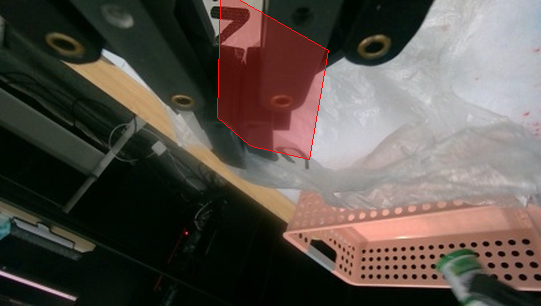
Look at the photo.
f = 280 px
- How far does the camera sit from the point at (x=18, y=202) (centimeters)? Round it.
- 79 cm
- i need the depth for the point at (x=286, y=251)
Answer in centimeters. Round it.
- 147 cm
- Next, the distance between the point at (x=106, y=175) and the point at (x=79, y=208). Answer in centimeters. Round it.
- 21 cm
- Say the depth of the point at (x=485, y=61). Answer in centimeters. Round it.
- 24 cm
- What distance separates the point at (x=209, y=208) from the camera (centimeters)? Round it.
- 185 cm
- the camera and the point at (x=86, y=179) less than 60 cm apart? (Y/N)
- N
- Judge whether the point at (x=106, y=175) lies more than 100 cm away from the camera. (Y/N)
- Y
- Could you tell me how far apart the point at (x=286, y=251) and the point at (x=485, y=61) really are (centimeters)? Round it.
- 137 cm
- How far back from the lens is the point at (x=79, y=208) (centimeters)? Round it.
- 135 cm
